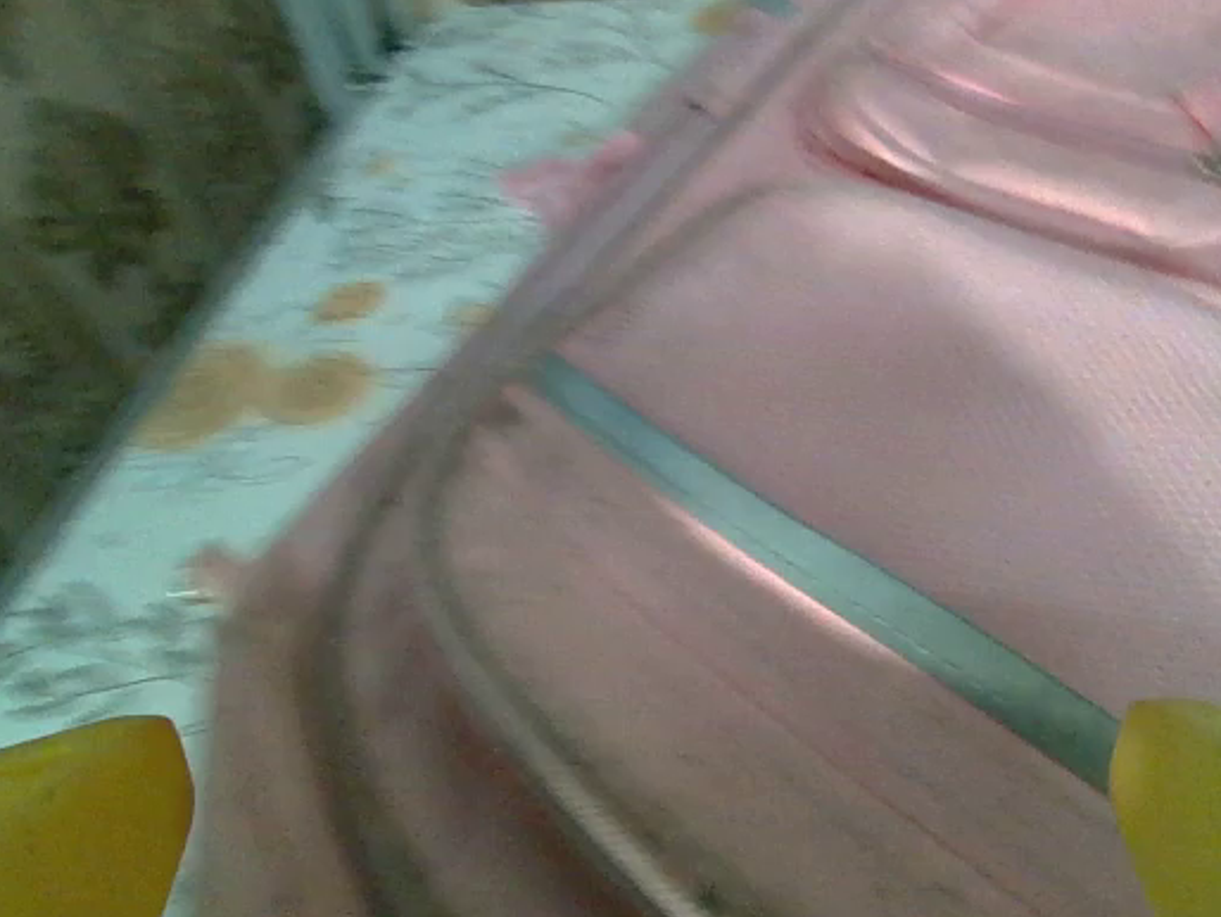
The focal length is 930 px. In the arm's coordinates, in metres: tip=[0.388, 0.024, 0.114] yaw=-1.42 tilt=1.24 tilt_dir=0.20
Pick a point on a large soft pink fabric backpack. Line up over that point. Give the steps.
Large soft pink fabric backpack: pixel (1003, 440)
Spot straight below the gripper: (684, 877)
Offset right in the picture ≈ 0.058 m
Offset up in the picture ≈ 0.069 m
Picture right, in the arm's axes = (cos(yaw), sin(yaw)) = (cos(-1.42), sin(-1.42)) = (0.150, -0.989)
Picture up, in the arm's axes = (-sin(yaw), cos(yaw)) = (0.989, 0.150)
Move = offset right × picture right + offset up × picture up = 0.058 × (0.150, -0.989) + 0.069 × (0.989, 0.150) = (0.077, -0.047) m
Target = tip + move = (0.388, 0.024) + (0.077, -0.047) = (0.465, -0.023) m
Length of the move = √(0.077² + (-0.047)²) = 0.090 m
Lined up before moving (within 0.02 m)? 0.090 ≥ 0.02, so no
